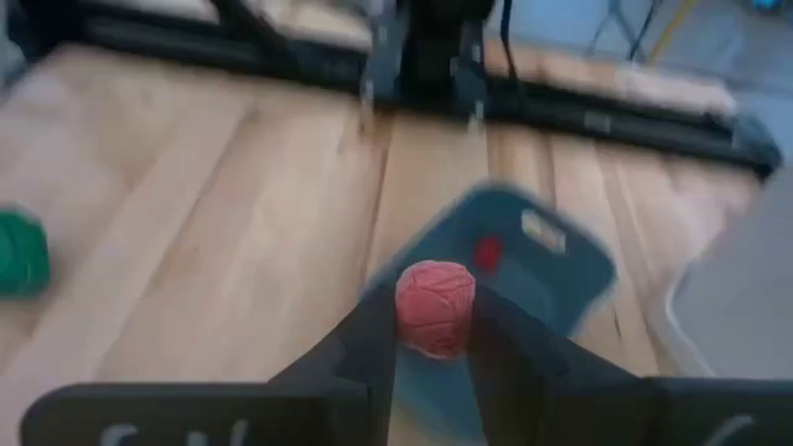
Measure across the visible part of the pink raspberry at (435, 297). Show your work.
Actual size ≈ 2.3 cm
Edges: (435, 260), (435, 358)
Size in pixels = 358 - 260 = 98 px
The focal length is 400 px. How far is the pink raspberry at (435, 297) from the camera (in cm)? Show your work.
Depth = focal length · actual size / size in pixels = 400 · 2.3 / 98 = 9.4 cm
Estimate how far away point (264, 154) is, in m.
0.343
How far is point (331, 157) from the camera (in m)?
0.351
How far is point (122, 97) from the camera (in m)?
0.363
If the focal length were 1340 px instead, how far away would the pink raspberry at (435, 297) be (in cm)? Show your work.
Depth = focal length · actual size / size in pixels = 1340 · 2.3 / 98 = 31.4 cm
